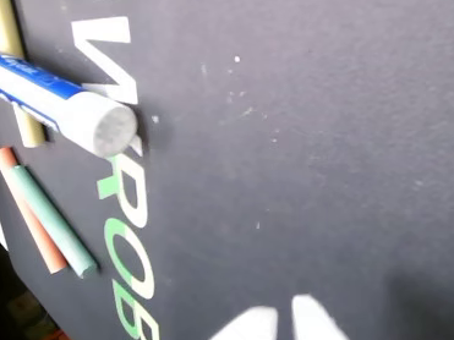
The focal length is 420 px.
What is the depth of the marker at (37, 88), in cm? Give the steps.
Actual size ≈ 1.7 cm
Edge pixels: (26, 112), (46, 70)
Size in the image = √((46 − 26)² + (112 − 70)²) = 47 px
Distance = focal length × actual size ÷ size in the image = 420 × 1.7 ÷ 47 = 15.2 cm
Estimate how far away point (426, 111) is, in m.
0.078
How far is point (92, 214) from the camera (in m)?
0.207
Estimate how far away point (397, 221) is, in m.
0.090
